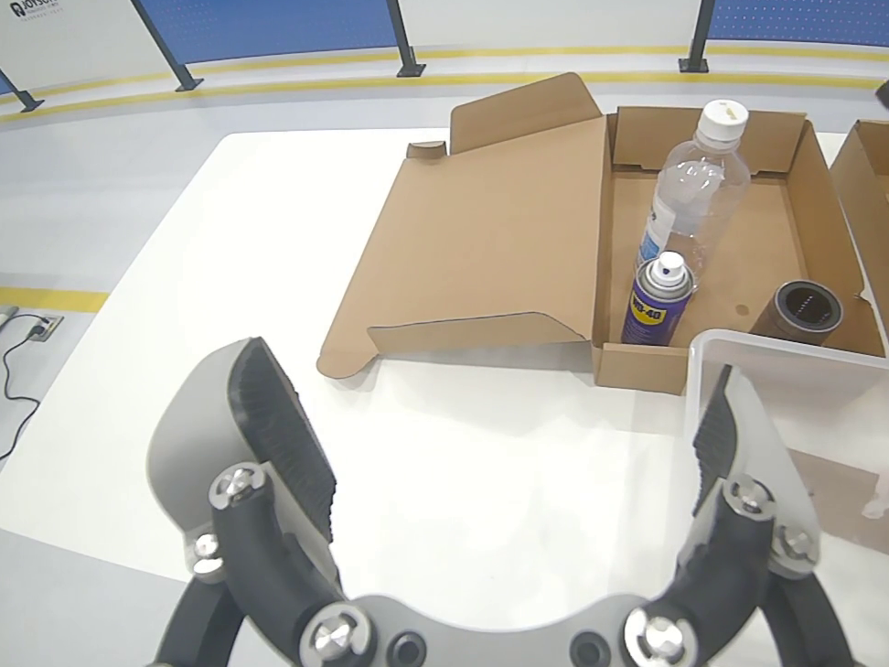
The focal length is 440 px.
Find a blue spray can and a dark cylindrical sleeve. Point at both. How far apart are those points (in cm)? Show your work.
Blue spray can: pixel (659, 298), depth ≈ 32.0 cm
Dark cylindrical sleeve: pixel (804, 310), depth ≈ 34.7 cm
Gap in the image plane ≈ 12.9 cm
Depth gap = 34.7 - 32.0 = 2.7 cm
Distance = √(gap in the image plane² + depth gap²) = √(12.9² + 2.7²) = 13.2 cm
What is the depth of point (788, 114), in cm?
45.2
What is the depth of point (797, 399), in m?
0.333
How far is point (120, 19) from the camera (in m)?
2.325
